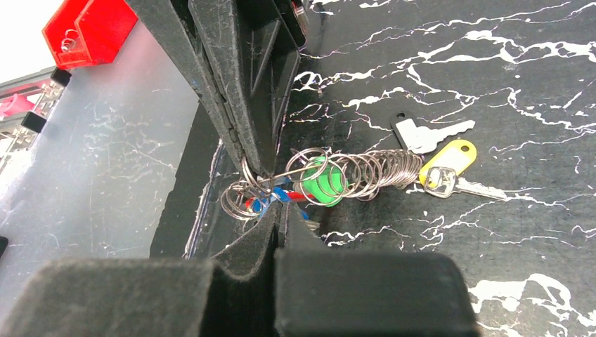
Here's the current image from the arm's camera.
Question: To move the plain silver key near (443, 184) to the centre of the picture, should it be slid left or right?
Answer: left

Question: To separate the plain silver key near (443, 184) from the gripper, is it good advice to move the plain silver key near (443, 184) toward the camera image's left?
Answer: no

